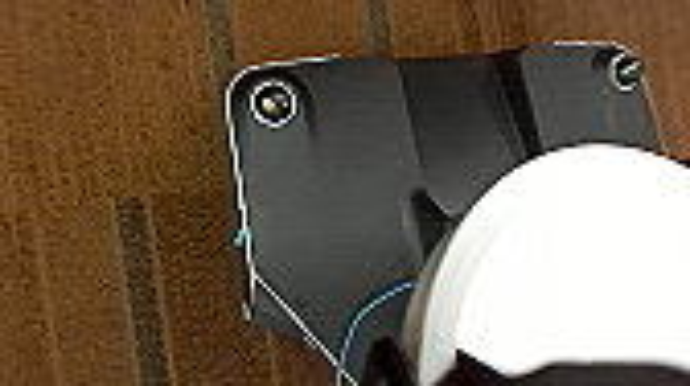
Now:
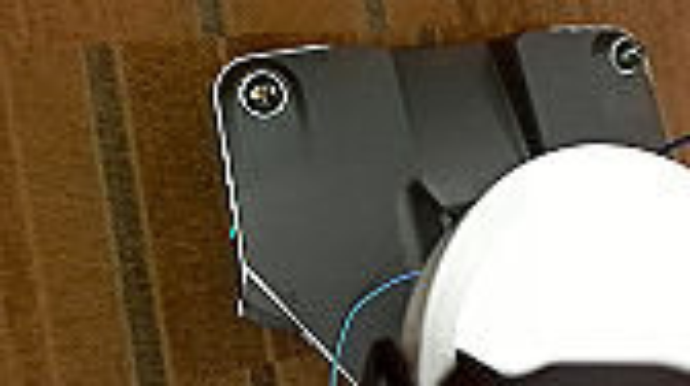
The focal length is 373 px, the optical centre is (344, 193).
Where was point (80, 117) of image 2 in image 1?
[110, 272]
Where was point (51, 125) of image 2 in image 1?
[82, 282]
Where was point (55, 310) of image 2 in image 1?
out of view
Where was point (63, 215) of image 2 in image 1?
[92, 371]
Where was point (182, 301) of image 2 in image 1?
out of view
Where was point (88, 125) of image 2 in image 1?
[118, 280]
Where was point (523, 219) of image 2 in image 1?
moved
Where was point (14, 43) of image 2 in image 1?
[48, 203]
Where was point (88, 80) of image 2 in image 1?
[119, 235]
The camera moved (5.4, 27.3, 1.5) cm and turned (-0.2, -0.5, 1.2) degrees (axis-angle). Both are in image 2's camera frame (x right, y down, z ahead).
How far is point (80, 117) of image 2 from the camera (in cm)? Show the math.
Match in image 1: (110, 272)
Lens distortion: small
Without the rotation = (110, 272) rotated by (0.2, 0.5, -1.2) degrees = (116, 275)
Shift in y = 275 − 117 = 158 px
Pixels from centre = 275 − 193 = 82 px
Depth = (focal length × move down − pixels from centre × move ahead) ÷ shift = (373 × 27.3 − 82 × 1.5) ÷ 158 = (10182.9 − 123) ÷ 158 = 10059.9 ÷ 158 = 63.7 cm
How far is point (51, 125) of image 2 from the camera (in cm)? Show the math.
Match in image 1: (82, 282)
Lens distortion: small
Without the rotation = (82, 282) rotated by (0.2, 0.5, -1.2) degrees = (89, 285)
Shift in y = 285 − 125 = 160 px
Pixels from centre = 285 − 193 = 92 px
Depth = (focal length × move down − pixels from centre × move ahead) ÷ shift = (373 × 27.3 − 92 × 1.5) ÷ 160 = (10182.9 − 138) ÷ 160 = 10044.9 ÷ 160 = 62.8 cm
